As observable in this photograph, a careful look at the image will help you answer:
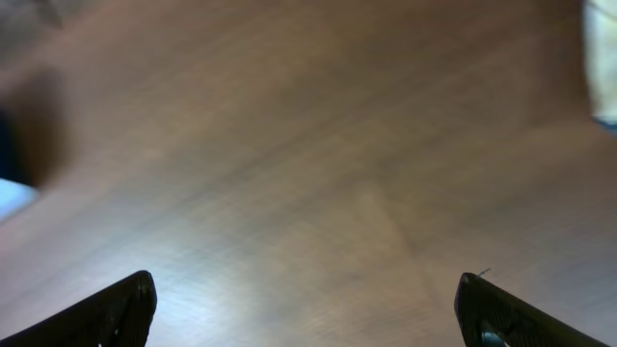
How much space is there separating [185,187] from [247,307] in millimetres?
104

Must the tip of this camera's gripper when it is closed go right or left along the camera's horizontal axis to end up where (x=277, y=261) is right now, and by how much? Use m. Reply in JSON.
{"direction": "left", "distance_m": 0.020}

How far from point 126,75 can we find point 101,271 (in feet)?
0.558

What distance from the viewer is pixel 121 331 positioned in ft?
0.262

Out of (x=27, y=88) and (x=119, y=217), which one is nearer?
(x=119, y=217)

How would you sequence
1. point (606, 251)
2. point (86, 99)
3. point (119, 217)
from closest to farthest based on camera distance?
1. point (606, 251)
2. point (119, 217)
3. point (86, 99)

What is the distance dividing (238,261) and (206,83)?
5.79 inches

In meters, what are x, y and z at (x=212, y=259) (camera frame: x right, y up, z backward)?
(-0.070, -0.066, -0.235)

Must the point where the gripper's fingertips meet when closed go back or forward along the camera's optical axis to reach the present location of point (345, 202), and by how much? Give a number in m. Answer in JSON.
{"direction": "forward", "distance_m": 0.127}

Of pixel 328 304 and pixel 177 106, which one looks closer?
pixel 328 304

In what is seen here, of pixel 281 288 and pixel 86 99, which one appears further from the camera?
pixel 86 99

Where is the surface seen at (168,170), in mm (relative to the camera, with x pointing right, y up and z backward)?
(-112, 2, -255)

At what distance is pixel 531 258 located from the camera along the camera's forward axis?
0.630 ft

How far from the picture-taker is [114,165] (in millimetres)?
267

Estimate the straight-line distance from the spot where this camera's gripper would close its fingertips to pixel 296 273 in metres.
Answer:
0.131

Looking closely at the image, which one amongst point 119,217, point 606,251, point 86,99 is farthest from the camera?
point 86,99

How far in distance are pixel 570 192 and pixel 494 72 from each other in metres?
0.091

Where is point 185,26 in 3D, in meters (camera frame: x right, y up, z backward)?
(-0.106, 0.129, -0.274)

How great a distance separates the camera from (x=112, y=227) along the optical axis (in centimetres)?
25.8

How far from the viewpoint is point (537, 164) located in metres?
0.199

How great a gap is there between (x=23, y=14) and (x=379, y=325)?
1.349 ft

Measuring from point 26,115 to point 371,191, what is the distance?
13.00 inches

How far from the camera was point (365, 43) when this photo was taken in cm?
23.7

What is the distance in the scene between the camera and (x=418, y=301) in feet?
0.662

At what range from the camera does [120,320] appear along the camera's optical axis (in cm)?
7.8

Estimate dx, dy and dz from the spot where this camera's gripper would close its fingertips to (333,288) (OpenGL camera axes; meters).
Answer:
(0.019, -0.045, -0.119)

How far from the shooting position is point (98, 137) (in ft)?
0.902
